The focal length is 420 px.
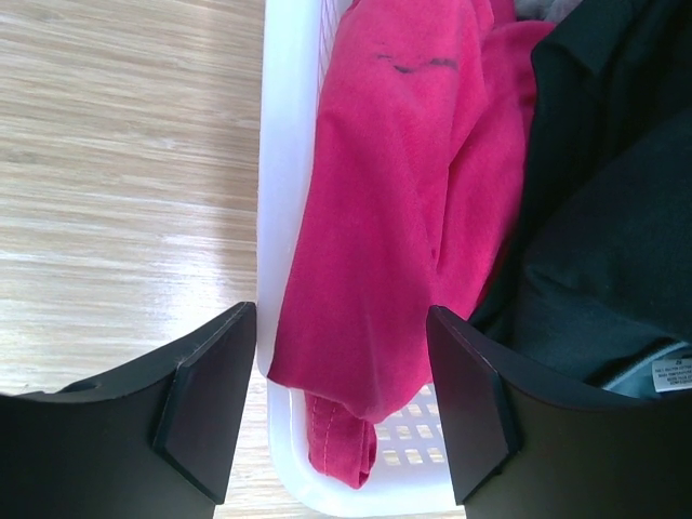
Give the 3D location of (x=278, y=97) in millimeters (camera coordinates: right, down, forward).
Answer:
(-22, -50, 132)

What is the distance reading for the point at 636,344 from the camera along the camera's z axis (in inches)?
7.10

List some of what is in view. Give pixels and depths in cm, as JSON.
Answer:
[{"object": "basket", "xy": [357, 498], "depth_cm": 16.5}, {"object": "crimson-pink t-shirt", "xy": [400, 195], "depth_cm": 14.3}]

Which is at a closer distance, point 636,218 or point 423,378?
point 636,218

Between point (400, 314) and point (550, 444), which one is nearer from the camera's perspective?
point (550, 444)

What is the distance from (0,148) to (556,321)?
0.876ft

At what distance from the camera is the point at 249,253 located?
0.243 meters

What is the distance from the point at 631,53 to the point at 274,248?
0.145 m

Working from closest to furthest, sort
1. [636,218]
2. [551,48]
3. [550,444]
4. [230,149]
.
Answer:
[550,444]
[636,218]
[551,48]
[230,149]

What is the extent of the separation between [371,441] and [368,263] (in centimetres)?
6.4

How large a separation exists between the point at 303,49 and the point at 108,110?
5.38 inches

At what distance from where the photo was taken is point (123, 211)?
0.224 meters

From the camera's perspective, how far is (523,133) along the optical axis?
175 mm

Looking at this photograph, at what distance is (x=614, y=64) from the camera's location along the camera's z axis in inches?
6.13

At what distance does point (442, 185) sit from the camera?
163 millimetres

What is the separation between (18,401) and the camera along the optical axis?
44mm

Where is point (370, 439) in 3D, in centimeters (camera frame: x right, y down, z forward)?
(0.8, 6.4, 14.9)

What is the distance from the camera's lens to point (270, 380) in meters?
0.137
